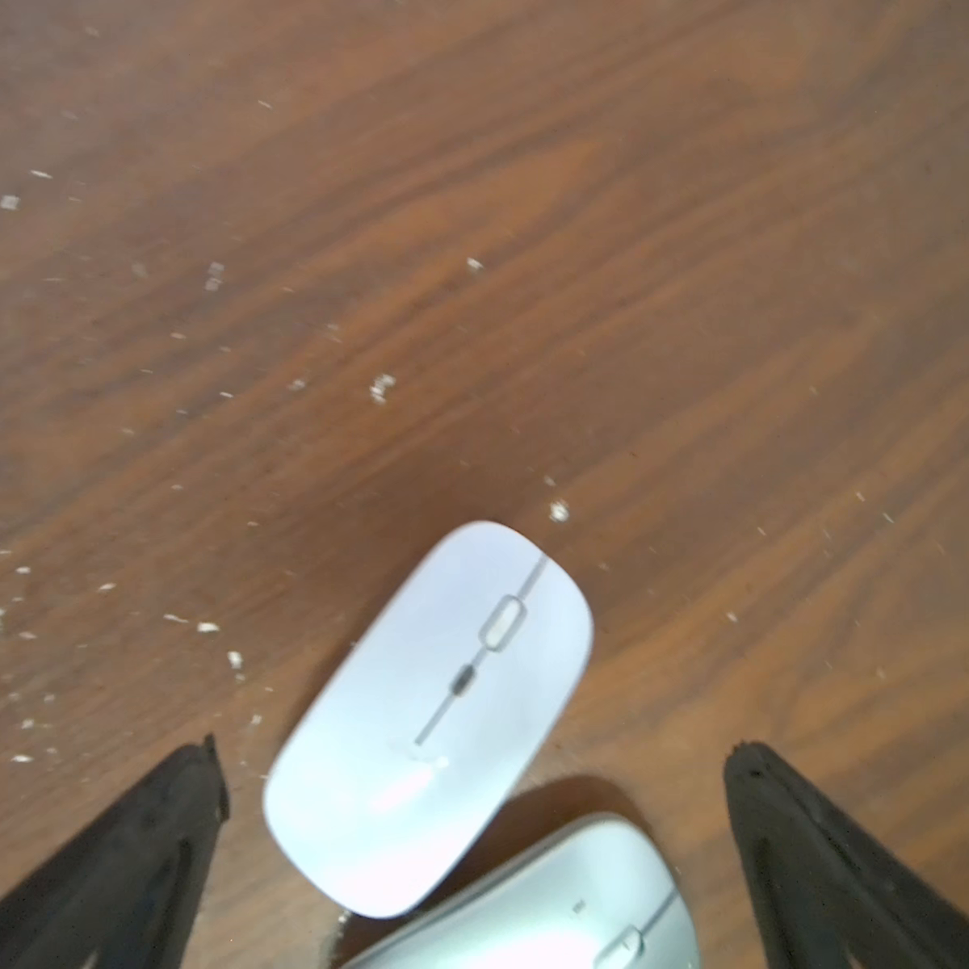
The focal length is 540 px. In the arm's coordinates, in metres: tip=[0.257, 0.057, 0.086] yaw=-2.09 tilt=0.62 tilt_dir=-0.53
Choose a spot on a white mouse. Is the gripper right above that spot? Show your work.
White mouse: pixel (424, 712)
Going straight down, the gripper lands at: (462, 701)
Gap right in the picture: about -0.010 m
Gap up in the picture: about -0.002 m
Picture right, in the arm's axes = (cos(yaw), sin(yaw)) = (cos(-2.09), sin(-2.09)) = (-0.496, -0.868)
Picture up, in the arm's axes = (-sin(yaw), cos(yaw)) = (0.868, -0.496)
Move = gap right * picture right + gap up * picture up = -0.010 * (-0.496, -0.868) + (-0.002) * (0.868, -0.496) = (0.003, 0.010) m
New position = tip + move = (0.257, 0.057) + (0.003, 0.010) = (0.260, 0.067) m
Length of the move = sqrt(0.003^2 + 0.010^2) = 0.010 m
Lined up (within 0.02 m)? 0.010 < 0.02, so yes
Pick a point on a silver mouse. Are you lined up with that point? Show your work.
Silver mouse: pixel (558, 897)
Going straight down, the gripper lands at: (462, 701)
Gap right in the picture: about 0.027 m
Gap up in the picture: about -0.048 m
Picture right, in the arm's axes = (cos(yaw), sin(yaw)) = (cos(-2.09), sin(-2.09)) = (-0.496, -0.868)
Picture up, in the arm's axes = (-sin(yaw), cos(yaw)) = (0.868, -0.496)
Move = gap right * picture right + gap up * picture up = 0.027 * (-0.496, -0.868) + (-0.048) * (0.868, -0.496) = (-0.055, 0.000) m
New position = tip + move = (0.257, 0.057) + (-0.055, 0.000) = (0.202, 0.057) m
Length of the move = sqrt((-0.055)^2 + 0.000^2) = 0.055 m
Lined up (within 0.02 m)? 0.055 >= 0.02, so no
